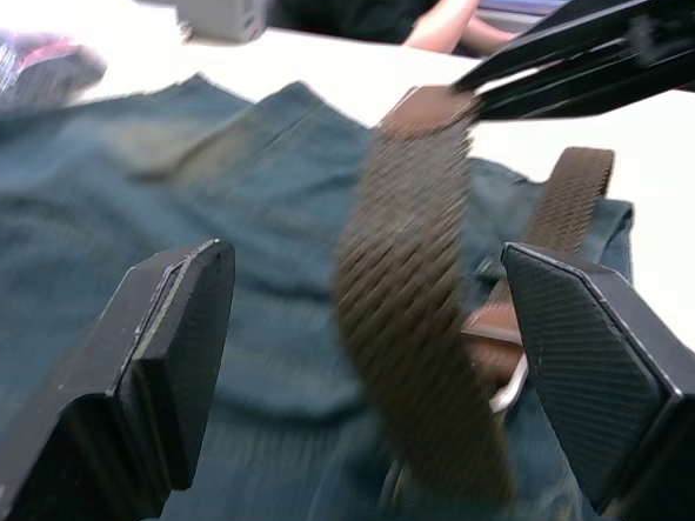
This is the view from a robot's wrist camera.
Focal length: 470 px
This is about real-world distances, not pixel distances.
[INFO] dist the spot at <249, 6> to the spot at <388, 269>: 0.66m
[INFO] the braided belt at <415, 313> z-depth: 0.10m
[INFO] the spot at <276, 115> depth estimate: 0.44m
